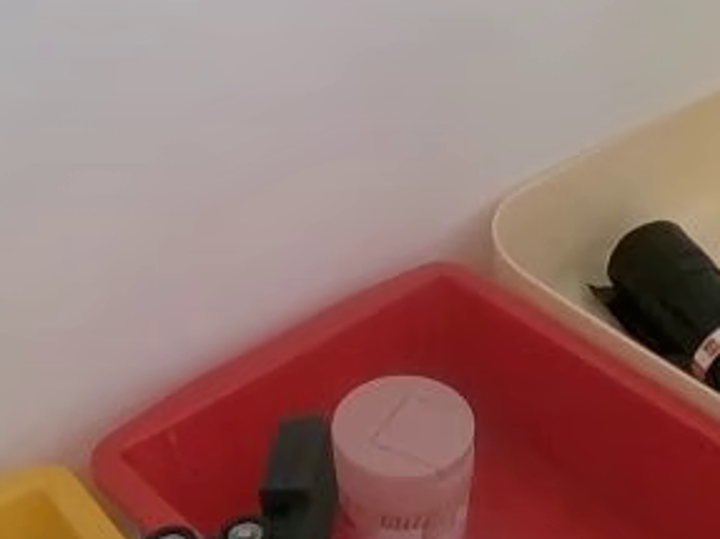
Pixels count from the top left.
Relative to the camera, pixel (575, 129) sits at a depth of 50.7 centimetres.
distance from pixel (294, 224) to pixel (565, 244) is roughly 18.7 centimetres
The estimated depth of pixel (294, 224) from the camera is 40.4 centimetres.
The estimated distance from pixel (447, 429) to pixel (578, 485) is 9.7 centimetres.
